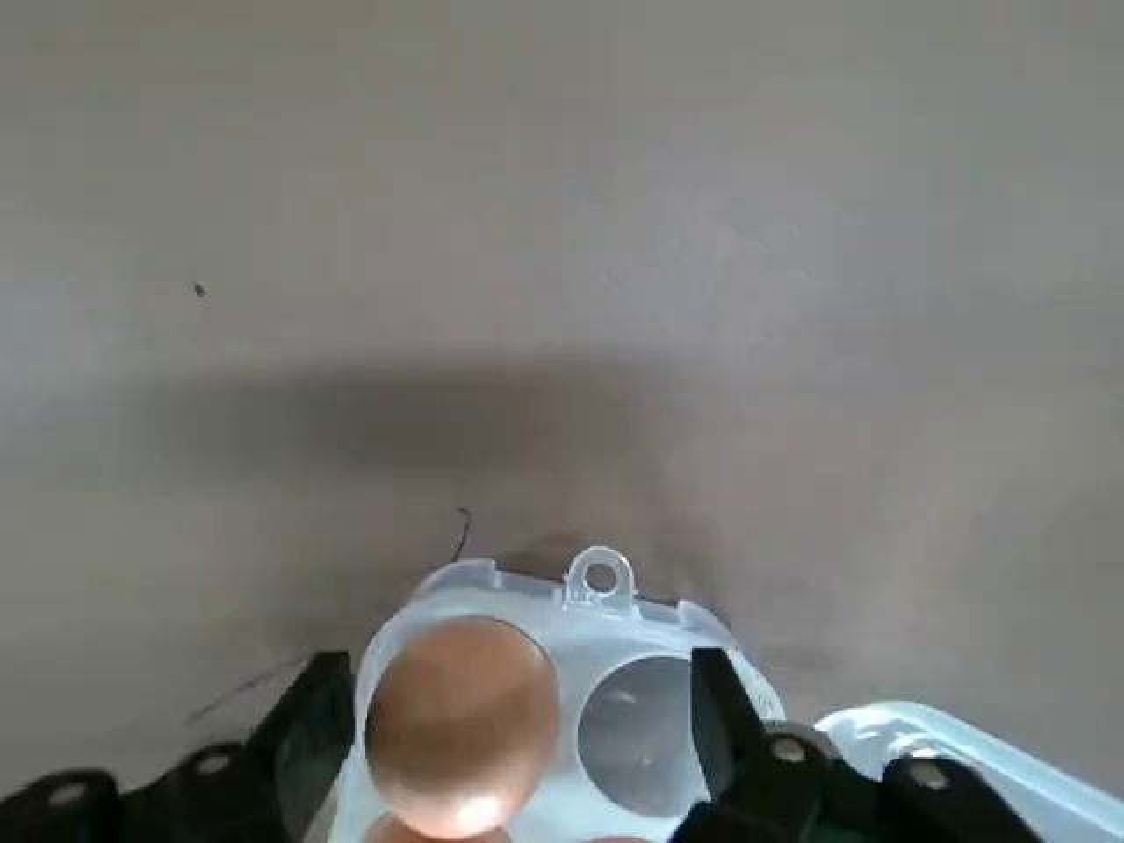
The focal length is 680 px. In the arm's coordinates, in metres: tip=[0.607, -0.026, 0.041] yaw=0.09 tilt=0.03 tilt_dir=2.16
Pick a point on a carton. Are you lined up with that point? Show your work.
Carton: at (580, 703)
Going straight down, the gripper lands at: (527, 662)
Offset right in the picture ≈ 0.012 m
Offset up in the picture ≈ -0.011 m
Picture right, in the arm's axes = (cos(yaw), sin(yaw)) = (cos(0.09), sin(0.09)) = (0.996, 0.090)
Picture up, in the arm's axes = (-sin(yaw), cos(yaw)) = (-0.090, 0.996)
Move = offset right × picture right + offset up × picture up = 0.012 × (0.996, 0.090) + (-0.011) × (-0.090, 0.996) = (0.013, -0.010) m
New position = tip + move = (0.607, -0.026) + (0.013, -0.010) = (0.620, -0.036) m
Length of the move = √(0.013² + (-0.010)²) = 0.016 m
Lined up (within 0.02 m)? 0.016 < 0.02, so yes
